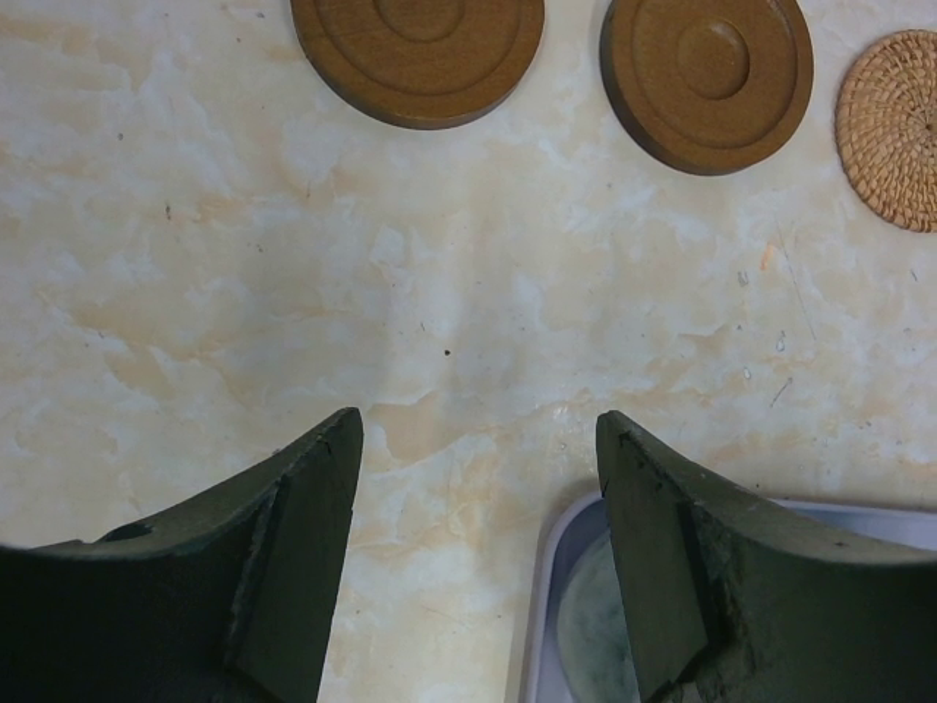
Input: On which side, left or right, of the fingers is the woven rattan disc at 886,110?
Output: right
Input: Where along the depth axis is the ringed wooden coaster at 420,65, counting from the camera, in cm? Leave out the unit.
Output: 24.4
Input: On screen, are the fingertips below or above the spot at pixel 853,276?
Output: below
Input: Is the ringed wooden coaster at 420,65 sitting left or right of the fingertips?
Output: left
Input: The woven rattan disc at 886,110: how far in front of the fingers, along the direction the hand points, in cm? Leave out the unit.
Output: 20.8
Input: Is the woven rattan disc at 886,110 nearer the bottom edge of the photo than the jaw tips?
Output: no
